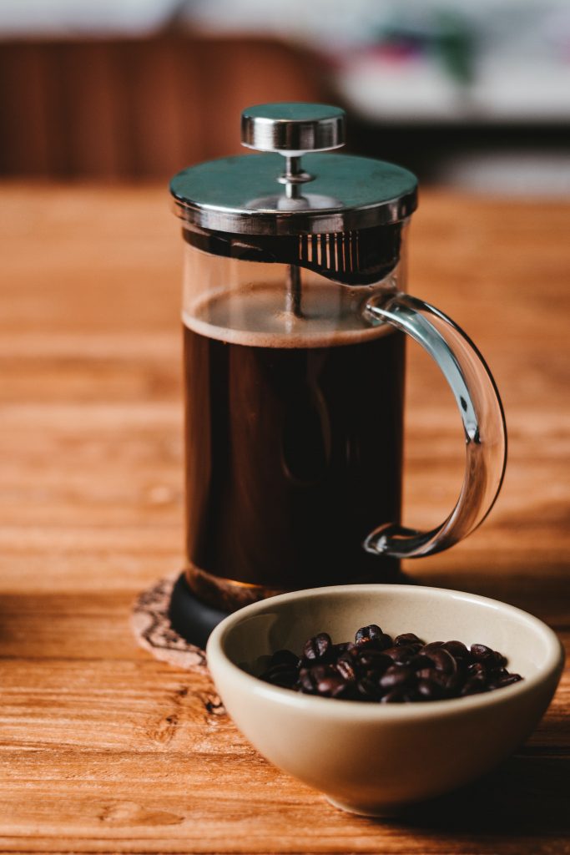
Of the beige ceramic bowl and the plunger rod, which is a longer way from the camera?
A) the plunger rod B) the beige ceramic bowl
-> A
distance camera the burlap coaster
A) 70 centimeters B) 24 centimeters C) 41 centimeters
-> A
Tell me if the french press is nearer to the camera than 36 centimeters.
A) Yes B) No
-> B
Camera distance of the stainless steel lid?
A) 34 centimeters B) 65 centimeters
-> B
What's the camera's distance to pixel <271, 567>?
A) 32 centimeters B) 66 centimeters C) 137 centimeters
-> B
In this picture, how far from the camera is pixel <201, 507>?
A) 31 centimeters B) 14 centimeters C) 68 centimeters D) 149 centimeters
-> C
